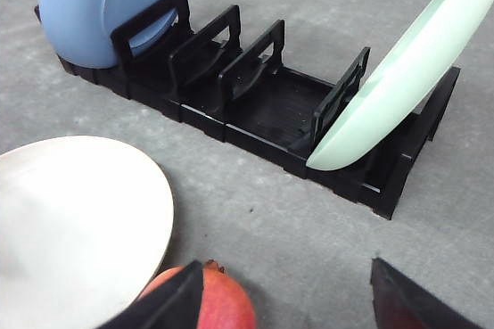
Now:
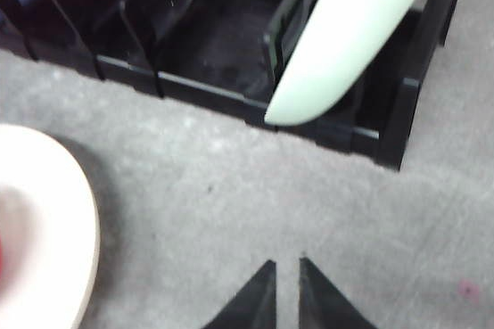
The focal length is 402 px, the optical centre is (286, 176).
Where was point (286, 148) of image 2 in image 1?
[311, 191]
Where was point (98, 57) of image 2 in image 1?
[183, 105]
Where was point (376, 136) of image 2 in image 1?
[378, 191]
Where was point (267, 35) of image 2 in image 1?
[315, 111]
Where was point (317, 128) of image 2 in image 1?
[336, 180]
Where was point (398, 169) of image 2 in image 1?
[389, 218]
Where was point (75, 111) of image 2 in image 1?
[156, 140]
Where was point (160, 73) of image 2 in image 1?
[227, 124]
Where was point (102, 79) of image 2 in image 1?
[180, 121]
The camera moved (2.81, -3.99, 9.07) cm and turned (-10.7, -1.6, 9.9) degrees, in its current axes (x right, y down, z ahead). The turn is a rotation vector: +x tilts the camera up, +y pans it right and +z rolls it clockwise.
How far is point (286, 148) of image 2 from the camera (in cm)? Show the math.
In image 1: (311, 191)
Lens distortion: small
With the camera's turn undone = (311, 191) rotated by (10.7, 1.6, -9.9) degrees = (318, 110)
Shift in y = 110 - 148 = -38 px
Pixels from centre = 110 - 176 = -66 px
Depth = (focal length * move down - pixels from centre * move ahead) / shift = (402 * (-3.99) - (-66) * 9.07) / (-38) = (-1603.98 - (-598.62)) / (-38) = -1005.36 / (-38) = 26.5 cm
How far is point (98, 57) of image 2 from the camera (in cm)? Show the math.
In image 1: (183, 105)
Lens distortion: small
With the camera's turn undone = (183, 105) rotated by (10.7, 1.6, -9.9) degrees = (173, 44)
Shift in x = 173 - 98 = 75 px
Pixels from centre = 173 - 286 = -113 px
Depth = (focal length * move right - pixels from centre * move ahead) / shift = (402 * 2.81 - (-113) * 9.07) / 75 = (1129.62 - (-1024.91)) / 75 = 2154.53 / 75 = 28.7 cm
